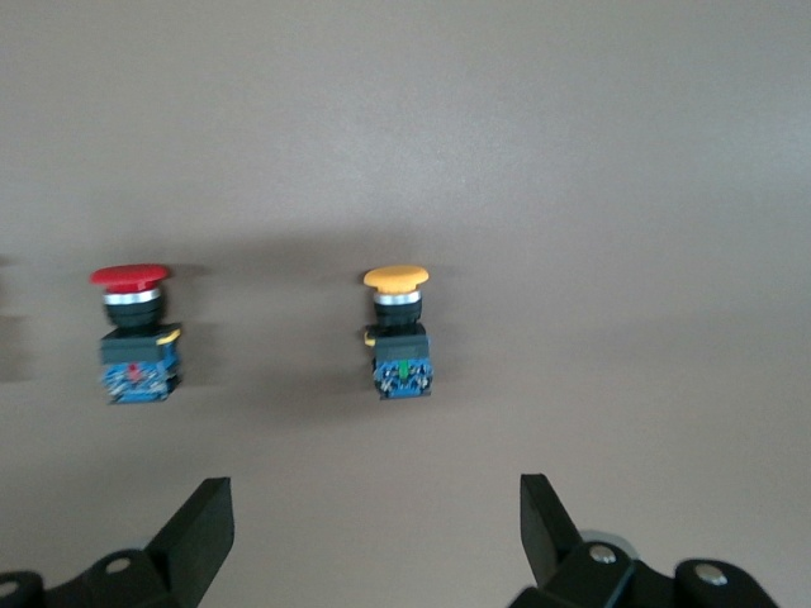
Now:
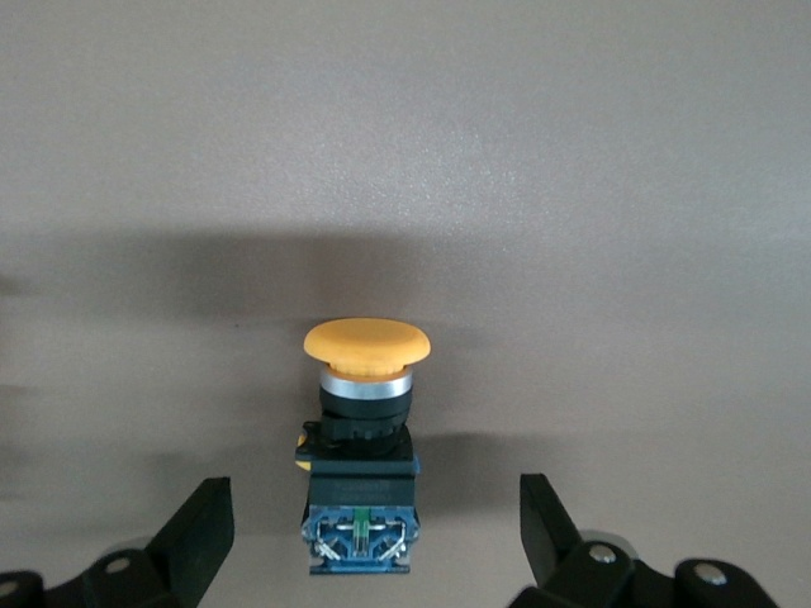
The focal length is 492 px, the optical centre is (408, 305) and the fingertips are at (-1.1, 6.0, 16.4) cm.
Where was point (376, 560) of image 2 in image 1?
[413, 390]
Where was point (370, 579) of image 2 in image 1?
[411, 402]
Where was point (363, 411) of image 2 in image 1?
[397, 310]
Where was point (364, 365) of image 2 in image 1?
[395, 286]
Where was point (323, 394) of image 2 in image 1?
[376, 305]
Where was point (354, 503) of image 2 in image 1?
[398, 359]
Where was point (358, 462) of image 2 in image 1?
[398, 337]
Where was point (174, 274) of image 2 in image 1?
[280, 253]
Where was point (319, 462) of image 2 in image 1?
[379, 339]
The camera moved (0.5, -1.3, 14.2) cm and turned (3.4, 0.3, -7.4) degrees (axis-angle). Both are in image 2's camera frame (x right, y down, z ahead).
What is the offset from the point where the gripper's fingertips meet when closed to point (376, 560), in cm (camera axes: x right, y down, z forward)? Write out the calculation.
Match in image 1: (413, 390)
Lens distortion: small
With the camera's turn undone = (413, 390) rotated by (-3.4, -0.3, 7.4) degrees = (397, 420)
Parallax in y = 420 − 560 = -140 px
Pixels from centre = 420 − 305 = 115 px
Depth = (focal length × move down − pixels from centre × move ahead) / parallax = (492 × (-1.3) − 115 × 14.2) / (-140) = (-639.6 − 1633) / (-140) = -2272.6 / (-140) = 16.2 cm
Right of the camera = (x − centre x) × depth / focal length = (376 − 408) × 16.2 / 492 = -1.1 cm
Down from the camera = (y − centre y) × depth / focal length = (560 − 305) × 16.2 / 492 = 8.4 cm
Offset = (right, down, depth) − fingertips = (-1.1, 8.4, 16.2) − (-1.1, 6.0, 16.4) = (0.0, 2.4, -0.2) cm
Between the fingers? no
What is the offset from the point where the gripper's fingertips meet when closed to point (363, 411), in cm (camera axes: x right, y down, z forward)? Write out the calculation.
Match in image 1: (397, 310)
Lens distortion: small
With the camera's turn undone = (397, 310) rotated by (-3.4, -0.3, 7.4) degrees = (392, 338)
Parallax in y = 338 − 411 = -73 px
Pixels from centre = 338 − 305 = 33 px
Depth = (focal length × move down − pixels from centre × move ahead) / parallax = (492 × (-1.3) − 33 × 14.2) / (-73) = (-639.6 − 468.6) / (-73) = -1108.2 / (-73) = 15.2 cm
Right of the camera = (x − centre x) × depth / focal length = (363 − 408) × 15.2 / 492 = -1.4 cm
Down from the camera = (y − centre y) × depth / focal length = (411 − 305) × 15.2 / 492 = 3.3 cm
Offset = (right, down, depth) − fingertips = (-1.4, 3.3, 15.2) − (-1.1, 6.0, 16.4) = (-0.3, -2.7, -1.2) cm
Between the fingers? no
